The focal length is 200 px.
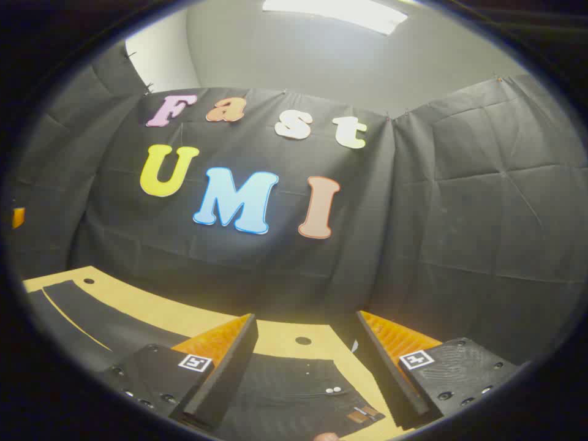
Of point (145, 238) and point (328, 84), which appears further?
point (328, 84)

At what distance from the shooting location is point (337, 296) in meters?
0.84

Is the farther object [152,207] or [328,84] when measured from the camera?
[328,84]

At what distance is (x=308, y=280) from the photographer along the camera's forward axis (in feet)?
2.72

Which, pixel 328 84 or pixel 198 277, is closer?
pixel 198 277

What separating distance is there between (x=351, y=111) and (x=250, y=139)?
65.9 cm

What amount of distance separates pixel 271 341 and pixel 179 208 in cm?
71.8

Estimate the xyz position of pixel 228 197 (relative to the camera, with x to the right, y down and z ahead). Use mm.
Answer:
(-285, -113, 809)

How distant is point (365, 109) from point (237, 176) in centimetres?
94.4

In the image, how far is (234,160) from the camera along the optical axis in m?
0.85

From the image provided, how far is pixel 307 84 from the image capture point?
3.381 ft

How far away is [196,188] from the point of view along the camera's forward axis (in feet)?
2.66

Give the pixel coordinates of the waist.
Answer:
(305, 386)

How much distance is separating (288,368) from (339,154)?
1013mm

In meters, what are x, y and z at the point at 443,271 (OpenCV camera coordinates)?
(0.505, 0.195, 0.500)

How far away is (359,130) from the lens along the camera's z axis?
0.98 metres

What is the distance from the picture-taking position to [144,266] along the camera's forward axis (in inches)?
27.97

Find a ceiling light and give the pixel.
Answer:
(335, 13)

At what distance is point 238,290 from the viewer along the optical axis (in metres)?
0.77
